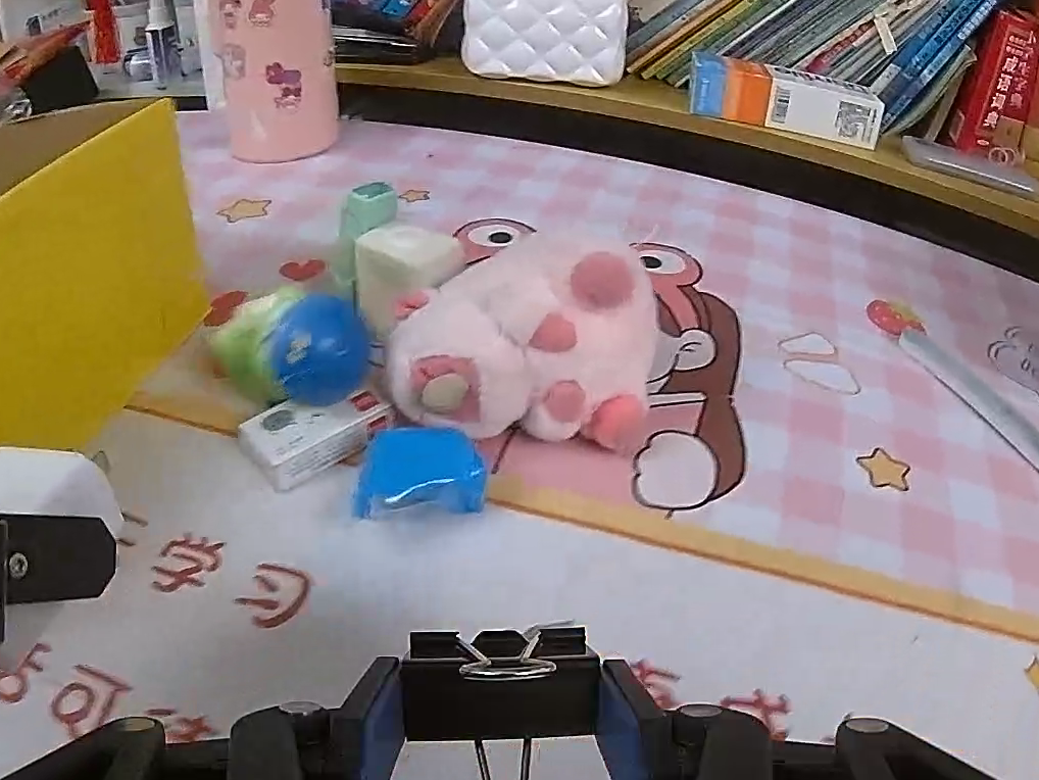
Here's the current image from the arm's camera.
The true width of the small white carton at x=310, y=437 is 2.7 centimetres.
The direct distance between the pale soap-like block at x=402, y=269 and the green tube at x=366, y=212 works out to 3.6 centimetres.
The black binder clip at x=499, y=687 lies at a distance from the pink cylinder at x=275, y=54 of about 49.9 centimetres.
Taking its longest dimension, the blue block at x=417, y=478 measures about 4.5 centimetres.
A grasp on the blue block at x=417, y=478 requires a jaw opening of about 3.0 centimetres.
The segment joining the blue block at x=417, y=478 and the small white carton at x=310, y=437 has a length of 5.0 centimetres.
The distance separating the charger at x=35, y=478 and the pink plush pig at x=525, y=340 is roughly 17.2 centimetres.
